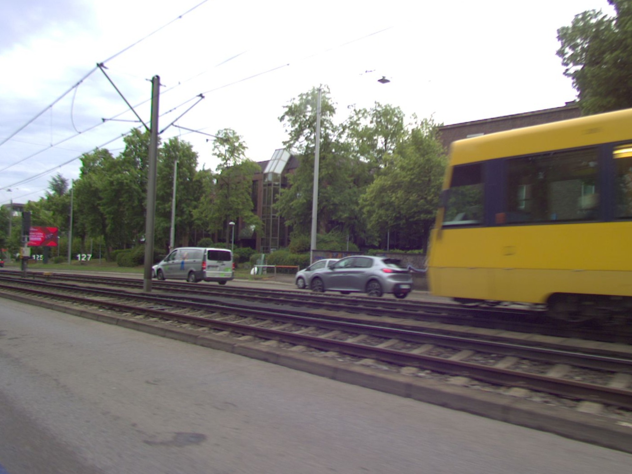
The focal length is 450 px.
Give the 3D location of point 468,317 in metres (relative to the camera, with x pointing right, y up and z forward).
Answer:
(3.54, -1.81, 10.22)

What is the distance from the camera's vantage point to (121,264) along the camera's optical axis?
177 feet

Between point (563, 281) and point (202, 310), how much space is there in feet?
27.3

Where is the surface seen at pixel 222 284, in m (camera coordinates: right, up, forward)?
(-4.36, -2.17, 21.48)

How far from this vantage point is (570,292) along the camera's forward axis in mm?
6893

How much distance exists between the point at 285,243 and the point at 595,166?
4265cm

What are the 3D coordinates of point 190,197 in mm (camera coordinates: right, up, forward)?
(-13142, 3983, 48502)

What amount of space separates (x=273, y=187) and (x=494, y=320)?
38.1 metres

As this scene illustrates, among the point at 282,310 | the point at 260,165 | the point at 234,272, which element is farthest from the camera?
the point at 260,165

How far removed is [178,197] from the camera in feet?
155

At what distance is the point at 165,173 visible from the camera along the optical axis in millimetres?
47611

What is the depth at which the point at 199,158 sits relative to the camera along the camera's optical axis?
4900 cm

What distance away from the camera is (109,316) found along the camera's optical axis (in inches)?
455

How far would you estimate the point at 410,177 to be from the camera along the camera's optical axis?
857 inches

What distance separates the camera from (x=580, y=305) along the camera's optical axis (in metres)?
6.78

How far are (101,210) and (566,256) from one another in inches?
2146

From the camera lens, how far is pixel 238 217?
43.3m

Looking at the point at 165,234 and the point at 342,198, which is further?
the point at 165,234

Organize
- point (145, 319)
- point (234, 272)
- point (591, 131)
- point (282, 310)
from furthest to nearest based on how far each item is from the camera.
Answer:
point (234, 272) > point (282, 310) > point (145, 319) > point (591, 131)

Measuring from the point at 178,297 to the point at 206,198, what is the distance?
89.0 feet

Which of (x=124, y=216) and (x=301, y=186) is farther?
(x=124, y=216)

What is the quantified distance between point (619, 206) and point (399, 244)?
4101 centimetres

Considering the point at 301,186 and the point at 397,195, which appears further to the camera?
the point at 301,186
